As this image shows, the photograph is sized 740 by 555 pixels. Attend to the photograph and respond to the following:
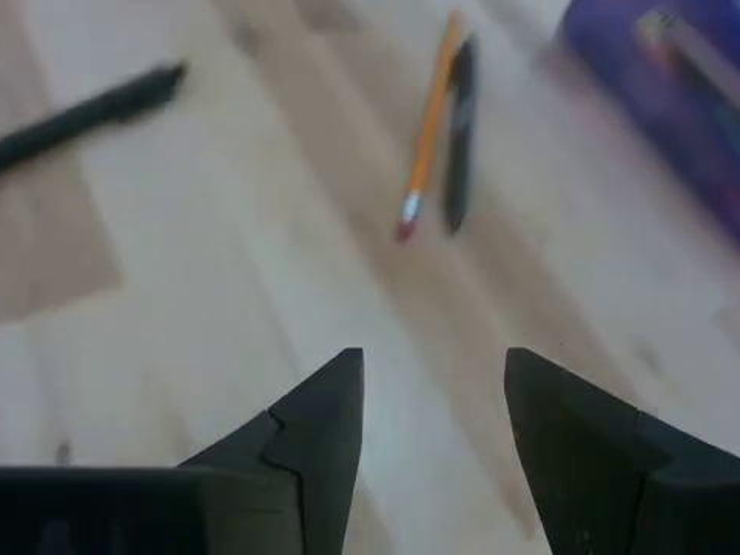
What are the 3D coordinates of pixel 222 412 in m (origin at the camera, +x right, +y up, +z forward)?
(-0.049, -0.046, 0.170)

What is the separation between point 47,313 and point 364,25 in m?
0.23

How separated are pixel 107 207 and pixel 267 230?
0.06m

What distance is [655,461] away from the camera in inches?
2.31

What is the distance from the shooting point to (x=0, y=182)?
193 millimetres

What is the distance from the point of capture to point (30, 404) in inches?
6.25

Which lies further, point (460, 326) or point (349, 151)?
point (349, 151)

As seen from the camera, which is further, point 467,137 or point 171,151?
point 467,137

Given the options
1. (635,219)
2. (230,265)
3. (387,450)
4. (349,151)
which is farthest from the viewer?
(635,219)

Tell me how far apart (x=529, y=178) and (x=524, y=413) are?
0.19m

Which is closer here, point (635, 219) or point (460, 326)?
point (460, 326)

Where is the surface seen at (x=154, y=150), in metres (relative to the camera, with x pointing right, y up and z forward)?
(-0.091, 0.054, 0.216)

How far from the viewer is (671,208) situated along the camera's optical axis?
0.911 feet

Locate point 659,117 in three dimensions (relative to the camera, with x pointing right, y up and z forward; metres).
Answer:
(0.170, 0.094, 0.286)

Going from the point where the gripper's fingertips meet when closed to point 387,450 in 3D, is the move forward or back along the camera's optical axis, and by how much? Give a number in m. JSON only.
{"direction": "forward", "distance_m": 0.068}

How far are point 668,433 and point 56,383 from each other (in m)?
0.17

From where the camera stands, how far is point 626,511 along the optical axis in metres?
0.06

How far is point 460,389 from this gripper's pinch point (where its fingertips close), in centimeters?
9.1

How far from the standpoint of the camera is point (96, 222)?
194mm

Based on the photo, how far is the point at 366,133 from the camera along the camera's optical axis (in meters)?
0.25

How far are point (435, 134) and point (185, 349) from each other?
0.16m

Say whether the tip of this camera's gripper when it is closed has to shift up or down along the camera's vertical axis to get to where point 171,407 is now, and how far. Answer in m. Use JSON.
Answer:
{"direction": "down", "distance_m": 0.024}

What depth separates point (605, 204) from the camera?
266mm

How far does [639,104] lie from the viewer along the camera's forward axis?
0.30 meters

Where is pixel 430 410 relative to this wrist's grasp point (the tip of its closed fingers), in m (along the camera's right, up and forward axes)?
(0.008, -0.031, 0.079)

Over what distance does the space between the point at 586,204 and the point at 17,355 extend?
257 mm

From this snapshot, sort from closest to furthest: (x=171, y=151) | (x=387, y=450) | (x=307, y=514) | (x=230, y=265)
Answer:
1. (x=307, y=514)
2. (x=387, y=450)
3. (x=230, y=265)
4. (x=171, y=151)
